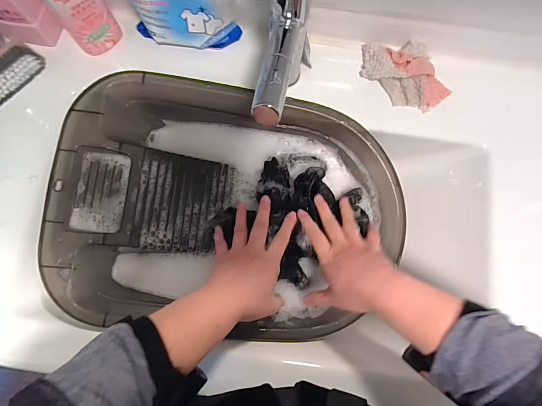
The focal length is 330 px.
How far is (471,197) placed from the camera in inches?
18.39

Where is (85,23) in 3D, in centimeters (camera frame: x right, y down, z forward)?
(-24.8, -24.2, 43.3)

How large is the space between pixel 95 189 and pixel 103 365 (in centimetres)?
24.7

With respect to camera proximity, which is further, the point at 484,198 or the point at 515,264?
the point at 515,264

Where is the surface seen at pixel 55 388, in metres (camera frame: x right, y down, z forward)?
(-0.155, 0.133, 0.233)

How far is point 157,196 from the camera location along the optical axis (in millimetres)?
444

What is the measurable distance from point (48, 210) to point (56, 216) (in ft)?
0.036

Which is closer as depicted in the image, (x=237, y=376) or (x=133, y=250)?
(x=237, y=376)

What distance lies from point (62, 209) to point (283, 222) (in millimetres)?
284

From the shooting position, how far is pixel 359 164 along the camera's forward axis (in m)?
0.496

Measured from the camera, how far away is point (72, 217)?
41.4 cm

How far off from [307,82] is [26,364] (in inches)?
20.23

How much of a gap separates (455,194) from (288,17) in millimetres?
349

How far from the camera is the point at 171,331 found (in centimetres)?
28.9

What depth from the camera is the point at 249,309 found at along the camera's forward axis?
1.126 ft

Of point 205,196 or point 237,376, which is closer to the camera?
point 237,376

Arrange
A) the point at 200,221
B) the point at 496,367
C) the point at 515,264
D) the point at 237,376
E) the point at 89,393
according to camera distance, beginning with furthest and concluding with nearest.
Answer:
the point at 515,264 > the point at 200,221 > the point at 237,376 > the point at 496,367 > the point at 89,393

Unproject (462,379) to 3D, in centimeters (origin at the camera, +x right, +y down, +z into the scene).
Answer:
(16.5, 15.3, 28.4)

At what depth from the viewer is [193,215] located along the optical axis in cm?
46.4

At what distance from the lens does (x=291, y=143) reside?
50.9cm

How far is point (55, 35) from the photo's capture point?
0.478 metres

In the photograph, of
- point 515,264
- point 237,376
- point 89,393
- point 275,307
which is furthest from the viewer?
point 515,264

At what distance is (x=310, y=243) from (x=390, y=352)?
178mm
